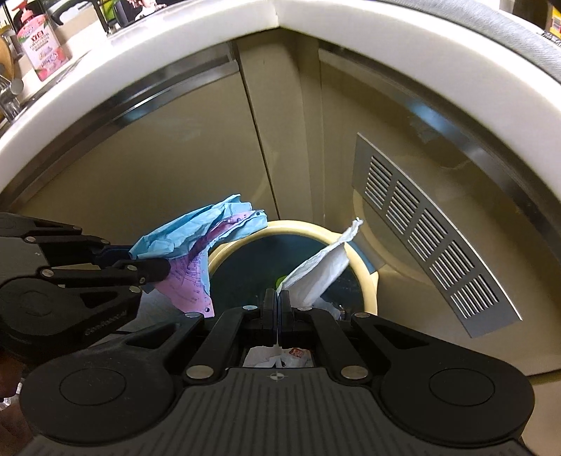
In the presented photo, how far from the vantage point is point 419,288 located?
0.920 feet

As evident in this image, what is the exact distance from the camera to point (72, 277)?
0.11 metres

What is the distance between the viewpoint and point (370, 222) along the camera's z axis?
0.33 meters

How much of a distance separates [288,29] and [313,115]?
119mm

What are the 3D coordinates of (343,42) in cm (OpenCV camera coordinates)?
(4.8, -14.6, 15.6)

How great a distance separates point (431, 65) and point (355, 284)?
33.0 centimetres

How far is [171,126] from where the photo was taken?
9.96 inches

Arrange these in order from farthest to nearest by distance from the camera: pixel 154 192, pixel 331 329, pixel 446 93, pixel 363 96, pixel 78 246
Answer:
pixel 154 192, pixel 363 96, pixel 78 246, pixel 446 93, pixel 331 329

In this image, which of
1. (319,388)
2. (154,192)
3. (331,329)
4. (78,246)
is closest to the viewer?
(319,388)

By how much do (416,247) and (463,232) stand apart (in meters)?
0.08

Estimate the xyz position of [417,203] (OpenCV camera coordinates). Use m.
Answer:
(0.125, -0.029, 0.216)

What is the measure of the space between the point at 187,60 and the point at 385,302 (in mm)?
419

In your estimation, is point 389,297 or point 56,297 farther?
point 389,297

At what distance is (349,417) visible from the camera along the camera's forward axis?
0.140 feet

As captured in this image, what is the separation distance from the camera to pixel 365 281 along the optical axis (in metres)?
0.37

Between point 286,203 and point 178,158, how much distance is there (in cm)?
23.3

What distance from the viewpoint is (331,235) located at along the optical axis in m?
0.41

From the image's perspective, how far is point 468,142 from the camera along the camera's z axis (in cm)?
12.6

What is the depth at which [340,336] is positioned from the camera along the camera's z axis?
77mm

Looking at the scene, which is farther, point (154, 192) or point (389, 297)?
point (389, 297)

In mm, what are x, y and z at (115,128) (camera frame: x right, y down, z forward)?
(-167, -109, 214)

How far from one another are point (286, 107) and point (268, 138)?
0.05 metres

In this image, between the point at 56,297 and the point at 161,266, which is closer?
the point at 56,297
